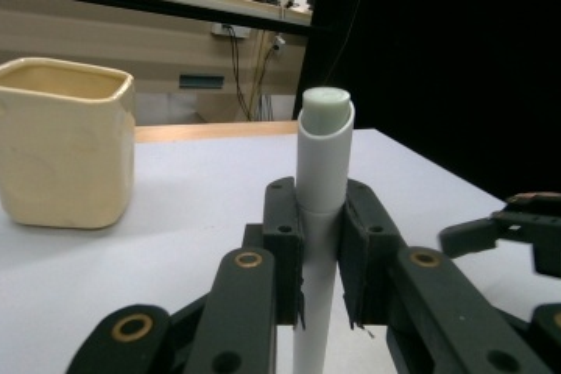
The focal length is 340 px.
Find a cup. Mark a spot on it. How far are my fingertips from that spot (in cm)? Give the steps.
Where the fingertips would meet: pixel (309, 209), depth ~ 11.4 cm
Cup: pixel (53, 105), depth ~ 20.6 cm
Ahead = object depth - fingertip depth = 20.6 - 11.4 = 9.2 cm
Right of the fingertips ~ -14.9 cm
Down from the fingertips ~ -5.8 cm
Straight-line distance = sqrt(ahead**2 + right**2 + down**2) = sqrt(9.2**2 + (-14.9)**2 + (-5.8)**2) = 18.4 cm
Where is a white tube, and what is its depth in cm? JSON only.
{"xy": [318, 226], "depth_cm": 9.2}
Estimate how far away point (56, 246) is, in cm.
25.0
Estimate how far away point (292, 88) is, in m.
1.85
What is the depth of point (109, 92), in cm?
27.7
